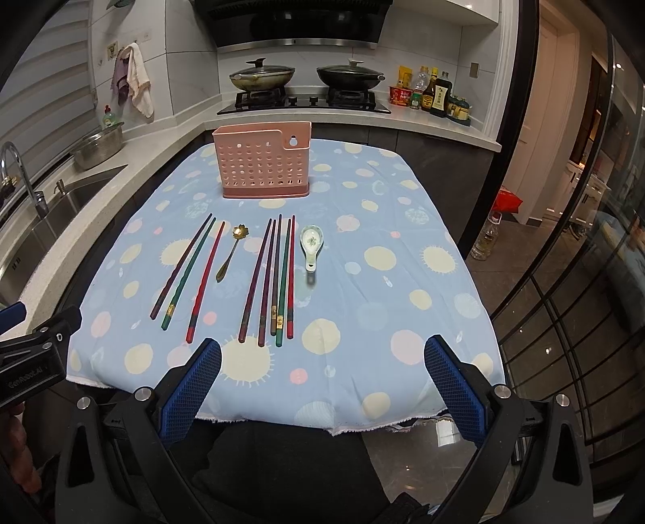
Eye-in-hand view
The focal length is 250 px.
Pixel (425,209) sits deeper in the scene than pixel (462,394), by 16.8 inches.
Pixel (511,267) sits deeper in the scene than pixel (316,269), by 43.6 inches.
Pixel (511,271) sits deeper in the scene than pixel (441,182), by 15.6 inches.
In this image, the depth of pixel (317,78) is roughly 45.0 inches.
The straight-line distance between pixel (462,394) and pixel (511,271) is 74.7 inches.
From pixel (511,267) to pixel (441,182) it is 39.8 inches.
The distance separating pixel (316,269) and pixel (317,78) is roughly 53.7 inches.
